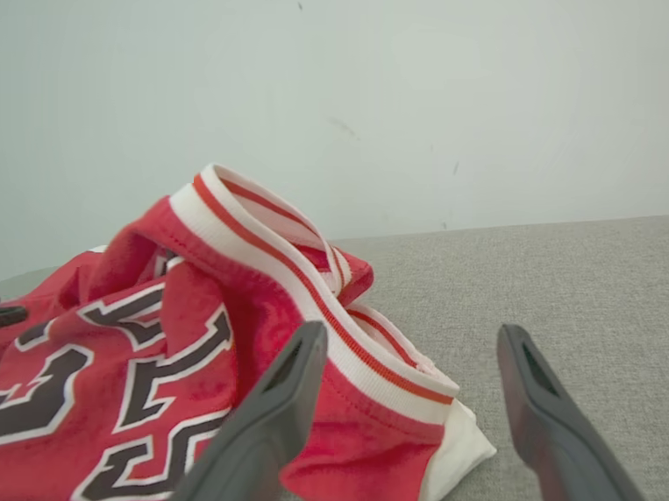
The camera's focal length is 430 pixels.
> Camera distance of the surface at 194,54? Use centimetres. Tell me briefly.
The depth of the surface at 194,54 is 67.9 centimetres.
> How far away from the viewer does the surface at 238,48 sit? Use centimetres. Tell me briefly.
The z-distance from the camera to the surface at 238,48 is 65.3 centimetres.
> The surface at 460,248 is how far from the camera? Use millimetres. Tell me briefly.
The surface at 460,248 lies at roughly 356 millimetres from the camera.
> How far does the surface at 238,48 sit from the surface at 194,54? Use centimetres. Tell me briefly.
Taking depth into account, the surface at 194,54 and the surface at 238,48 are 7.1 centimetres apart.
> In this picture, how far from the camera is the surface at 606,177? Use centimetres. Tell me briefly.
The distance between the lens and the surface at 606,177 is 56.2 centimetres.
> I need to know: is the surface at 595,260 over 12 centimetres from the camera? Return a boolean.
True
